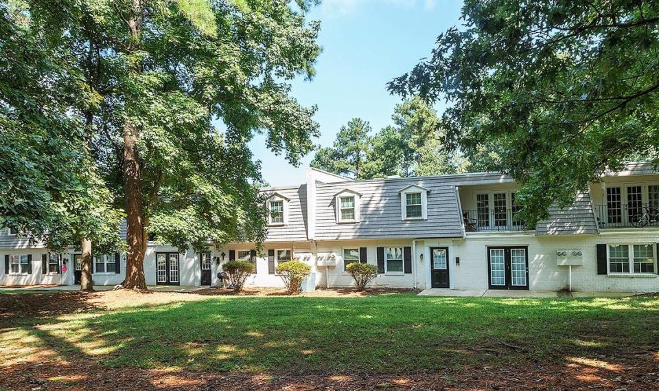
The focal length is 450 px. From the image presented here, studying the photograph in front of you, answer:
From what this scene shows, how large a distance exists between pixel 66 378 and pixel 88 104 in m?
8.26

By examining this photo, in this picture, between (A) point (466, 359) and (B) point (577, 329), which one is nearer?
(A) point (466, 359)

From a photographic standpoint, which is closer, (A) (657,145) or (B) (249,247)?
(A) (657,145)

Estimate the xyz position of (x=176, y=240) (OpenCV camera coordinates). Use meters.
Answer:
(-5.61, 1.66, 16.36)

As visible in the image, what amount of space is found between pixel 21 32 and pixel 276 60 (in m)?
7.85

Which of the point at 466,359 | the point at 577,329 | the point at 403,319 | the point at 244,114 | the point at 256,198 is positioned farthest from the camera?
the point at 256,198

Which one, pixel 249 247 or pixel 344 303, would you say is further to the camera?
pixel 249 247

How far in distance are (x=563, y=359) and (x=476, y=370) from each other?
130 cm

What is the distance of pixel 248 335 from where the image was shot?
7.53 m

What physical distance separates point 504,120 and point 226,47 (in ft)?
33.2

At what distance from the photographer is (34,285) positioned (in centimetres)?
2777

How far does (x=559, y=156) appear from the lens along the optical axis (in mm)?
9008

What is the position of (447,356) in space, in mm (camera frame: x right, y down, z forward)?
(1546, 2109, 5852)

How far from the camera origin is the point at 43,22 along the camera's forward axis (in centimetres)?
1129

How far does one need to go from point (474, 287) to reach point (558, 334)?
42.6 feet

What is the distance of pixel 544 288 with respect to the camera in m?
18.7

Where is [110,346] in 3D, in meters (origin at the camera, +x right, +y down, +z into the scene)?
(-3.46, 2.39, 7.04)

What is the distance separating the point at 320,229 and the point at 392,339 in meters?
15.2

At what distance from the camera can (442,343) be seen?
21.5 feet

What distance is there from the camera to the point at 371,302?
489 inches

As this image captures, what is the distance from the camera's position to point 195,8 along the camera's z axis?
12.5 metres

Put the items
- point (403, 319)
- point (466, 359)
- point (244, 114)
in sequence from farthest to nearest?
point (244, 114), point (403, 319), point (466, 359)

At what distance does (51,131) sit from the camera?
369 inches
